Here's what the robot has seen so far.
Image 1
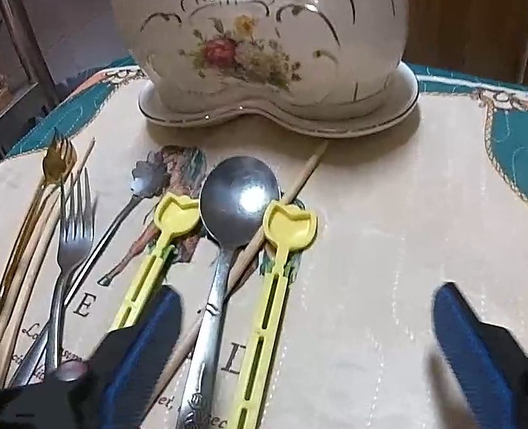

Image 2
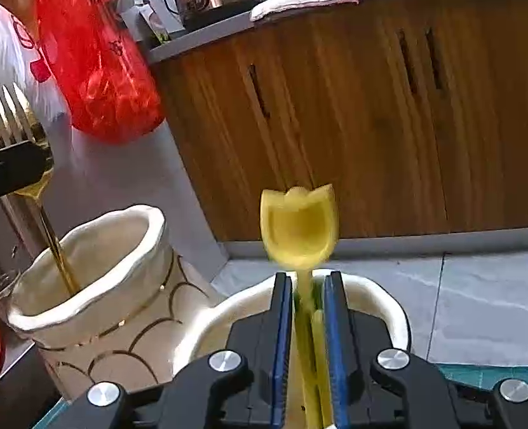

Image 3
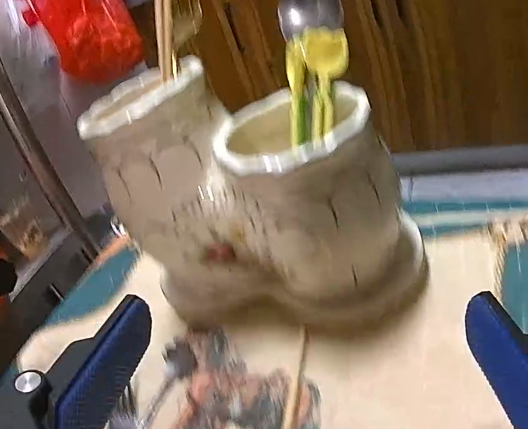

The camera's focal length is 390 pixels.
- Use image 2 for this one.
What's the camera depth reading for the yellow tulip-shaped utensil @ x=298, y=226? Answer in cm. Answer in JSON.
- {"estimate_cm": 12.5}
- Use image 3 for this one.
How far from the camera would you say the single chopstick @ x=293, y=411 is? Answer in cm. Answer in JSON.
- {"estimate_cm": 19.0}
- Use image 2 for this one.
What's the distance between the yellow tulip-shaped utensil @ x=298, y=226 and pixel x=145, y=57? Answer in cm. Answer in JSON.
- {"estimate_cm": 110.5}
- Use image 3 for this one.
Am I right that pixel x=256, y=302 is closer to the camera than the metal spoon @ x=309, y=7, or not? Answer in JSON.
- {"estimate": false}
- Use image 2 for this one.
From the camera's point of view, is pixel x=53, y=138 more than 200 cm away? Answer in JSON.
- {"estimate": false}
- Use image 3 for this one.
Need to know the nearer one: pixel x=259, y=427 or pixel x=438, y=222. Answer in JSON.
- {"estimate": "pixel x=259, y=427"}
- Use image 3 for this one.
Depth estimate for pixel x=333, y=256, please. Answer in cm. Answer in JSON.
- {"estimate_cm": 18.2}
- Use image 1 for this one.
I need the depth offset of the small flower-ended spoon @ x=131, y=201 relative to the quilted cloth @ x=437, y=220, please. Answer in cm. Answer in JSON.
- {"estimate_cm": 4.8}
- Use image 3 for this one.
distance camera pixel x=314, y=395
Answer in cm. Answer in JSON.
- {"estimate_cm": 19.3}
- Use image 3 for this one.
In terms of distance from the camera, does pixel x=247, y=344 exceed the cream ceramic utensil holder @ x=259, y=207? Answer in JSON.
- {"estimate": true}
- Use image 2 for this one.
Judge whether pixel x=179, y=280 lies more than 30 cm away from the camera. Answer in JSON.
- {"estimate": false}
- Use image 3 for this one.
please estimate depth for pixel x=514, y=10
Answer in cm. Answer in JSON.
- {"estimate_cm": 70.7}
